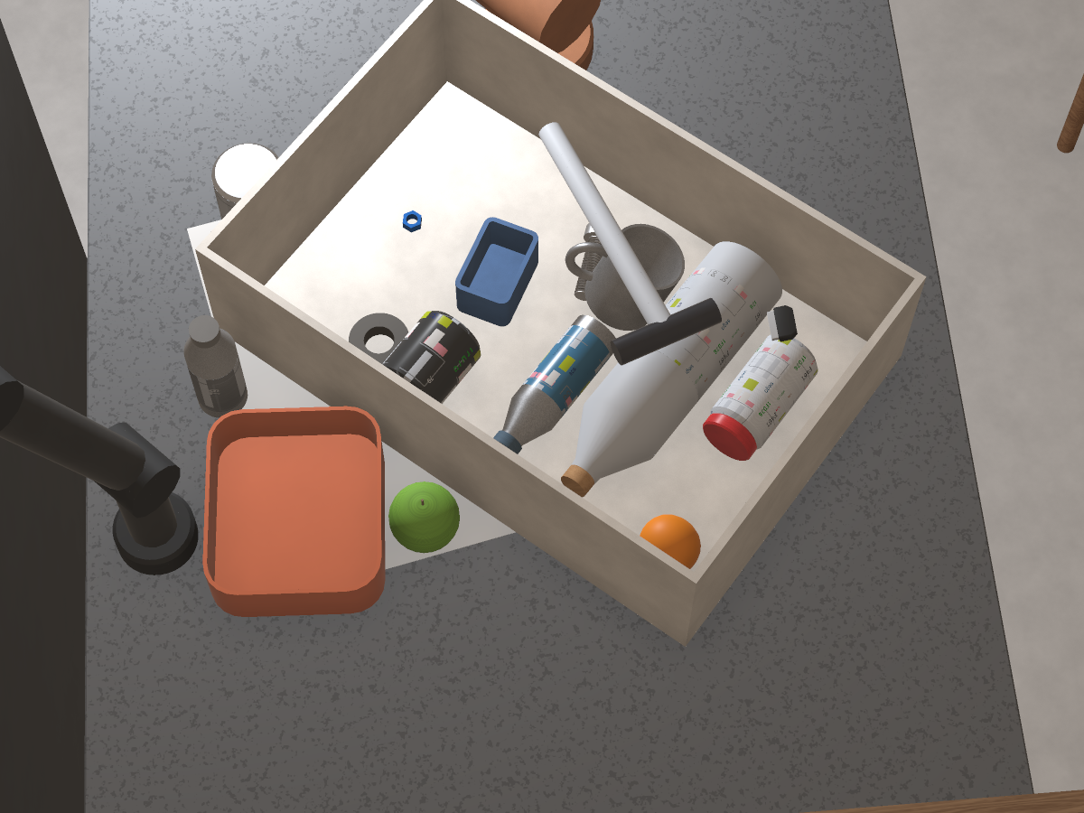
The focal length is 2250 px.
From the lens, the plug @ (782, 323) is about 2.30 metres away.
The scene depth at the jar @ (760, 397) is 2.27 metres.
The picture puts the hammer @ (626, 263) at a depth of 2.26 metres.
Between the jar @ (760, 397) and the plug @ (782, 323), the distance is 0.08 metres.
The z-distance from the camera to the point at (104, 722) is 2.19 metres.
Between the point at (1010, 780) and the hammer @ (626, 263), the distance is 0.63 metres.
